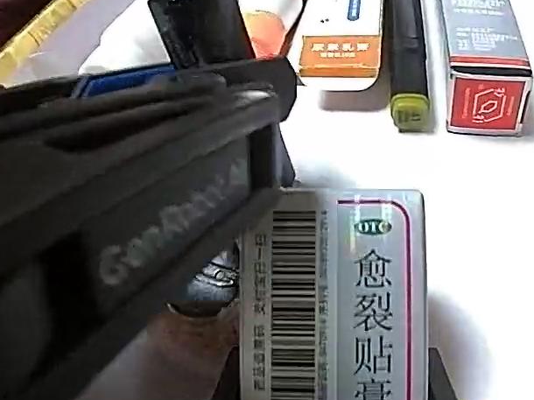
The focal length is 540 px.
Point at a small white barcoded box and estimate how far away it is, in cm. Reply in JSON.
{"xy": [335, 341], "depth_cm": 9.8}
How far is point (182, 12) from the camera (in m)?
0.114
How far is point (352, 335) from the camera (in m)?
0.098
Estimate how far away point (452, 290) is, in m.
0.150
